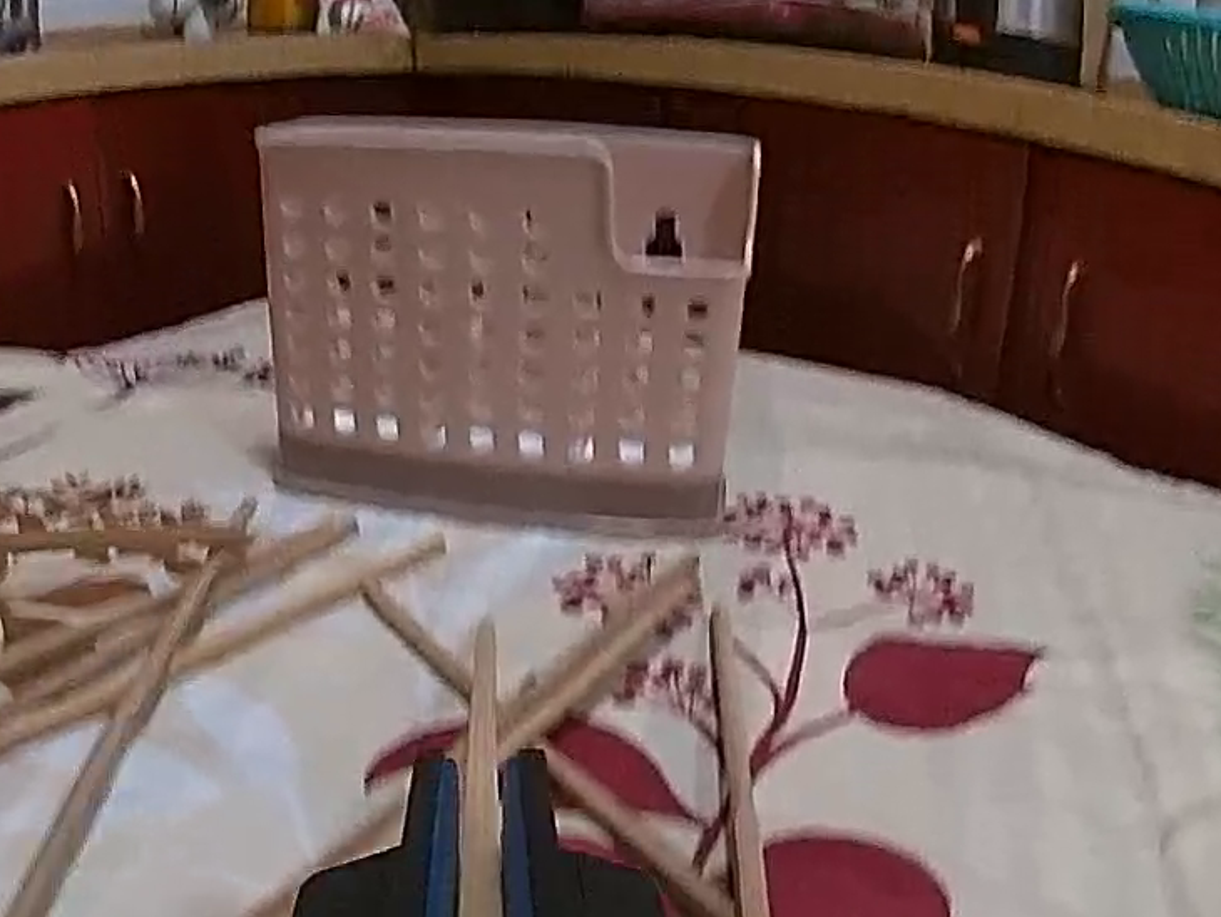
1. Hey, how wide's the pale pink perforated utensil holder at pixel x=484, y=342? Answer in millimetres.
I'd say 181 millimetres.
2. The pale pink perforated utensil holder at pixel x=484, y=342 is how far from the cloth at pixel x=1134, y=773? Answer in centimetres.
I get 26.9 centimetres.
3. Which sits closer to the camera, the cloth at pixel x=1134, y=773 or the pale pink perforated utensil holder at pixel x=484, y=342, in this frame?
The cloth is nearer the lens.
